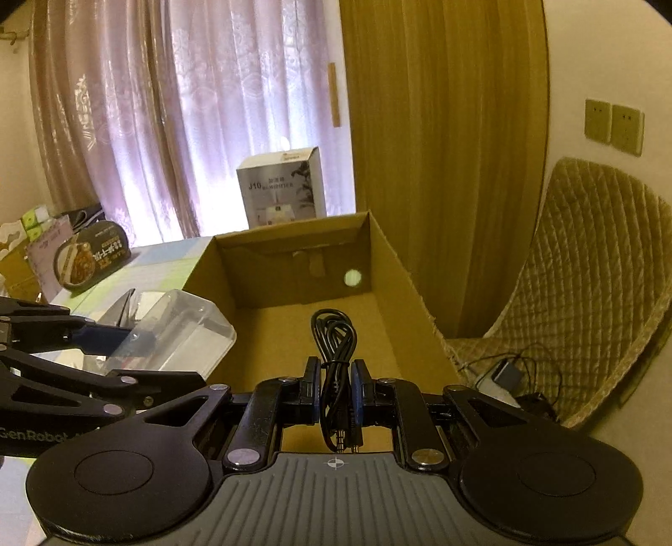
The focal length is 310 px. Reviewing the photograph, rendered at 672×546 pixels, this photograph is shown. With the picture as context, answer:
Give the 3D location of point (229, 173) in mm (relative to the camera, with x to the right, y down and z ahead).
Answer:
(-533, -601, 1459)

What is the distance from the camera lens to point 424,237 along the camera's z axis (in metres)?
0.750

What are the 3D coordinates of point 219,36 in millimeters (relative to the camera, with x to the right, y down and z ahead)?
(-539, -1195, 1040)

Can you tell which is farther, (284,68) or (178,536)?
(284,68)

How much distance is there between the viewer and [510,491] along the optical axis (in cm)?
4.2

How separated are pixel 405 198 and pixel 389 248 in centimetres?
42.3

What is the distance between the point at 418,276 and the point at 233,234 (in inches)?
21.69

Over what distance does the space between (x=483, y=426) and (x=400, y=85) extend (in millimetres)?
675

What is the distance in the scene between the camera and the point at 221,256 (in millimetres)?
410

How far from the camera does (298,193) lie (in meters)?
0.530

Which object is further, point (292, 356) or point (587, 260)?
point (587, 260)

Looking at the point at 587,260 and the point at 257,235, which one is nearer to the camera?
the point at 257,235

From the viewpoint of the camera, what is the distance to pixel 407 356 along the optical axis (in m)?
0.301

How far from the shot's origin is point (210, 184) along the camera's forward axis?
1.451m

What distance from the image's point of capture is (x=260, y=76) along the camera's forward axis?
1173 millimetres

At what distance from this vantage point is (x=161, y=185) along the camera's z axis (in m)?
1.386

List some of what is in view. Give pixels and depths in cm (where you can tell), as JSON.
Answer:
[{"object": "box", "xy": [416, 303], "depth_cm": 24.5}, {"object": "charger", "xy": [504, 373], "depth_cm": 61.9}, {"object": "quilted chair", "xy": [588, 269], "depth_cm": 47.0}, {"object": "coiled black cable", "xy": [336, 348]}]

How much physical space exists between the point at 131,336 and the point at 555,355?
0.746 metres
